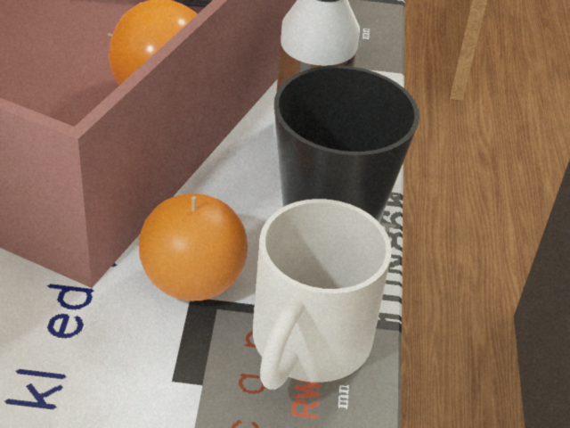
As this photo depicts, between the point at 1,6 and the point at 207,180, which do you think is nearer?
the point at 207,180

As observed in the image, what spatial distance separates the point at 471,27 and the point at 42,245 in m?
1.763

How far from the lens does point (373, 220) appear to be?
56.1cm

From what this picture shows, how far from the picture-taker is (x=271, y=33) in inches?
29.05

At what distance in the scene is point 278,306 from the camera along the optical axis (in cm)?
53.9

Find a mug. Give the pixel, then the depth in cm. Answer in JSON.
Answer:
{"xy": [314, 314], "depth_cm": 53.0}

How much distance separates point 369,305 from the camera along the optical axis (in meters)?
0.540

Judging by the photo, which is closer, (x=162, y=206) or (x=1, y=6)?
(x=162, y=206)

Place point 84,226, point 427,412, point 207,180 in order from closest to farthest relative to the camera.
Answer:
point 84,226 < point 207,180 < point 427,412

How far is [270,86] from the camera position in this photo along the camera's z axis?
2.551 feet

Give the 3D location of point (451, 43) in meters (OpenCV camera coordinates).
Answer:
(0.416, -0.425, 2.430)

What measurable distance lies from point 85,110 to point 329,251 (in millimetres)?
247

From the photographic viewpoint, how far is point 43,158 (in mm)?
553

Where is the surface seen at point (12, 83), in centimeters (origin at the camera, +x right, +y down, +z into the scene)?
(-21.0, -10.1, 75.3)

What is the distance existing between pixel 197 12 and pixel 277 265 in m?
0.335

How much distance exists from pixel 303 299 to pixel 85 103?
11.79 inches

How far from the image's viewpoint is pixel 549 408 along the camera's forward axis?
5.040 ft

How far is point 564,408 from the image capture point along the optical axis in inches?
57.44
